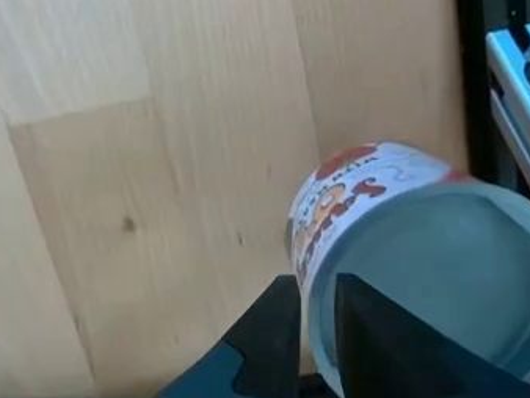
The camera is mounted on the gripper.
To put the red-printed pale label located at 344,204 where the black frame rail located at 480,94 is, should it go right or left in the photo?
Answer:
right
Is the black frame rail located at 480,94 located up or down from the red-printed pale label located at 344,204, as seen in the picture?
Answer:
up
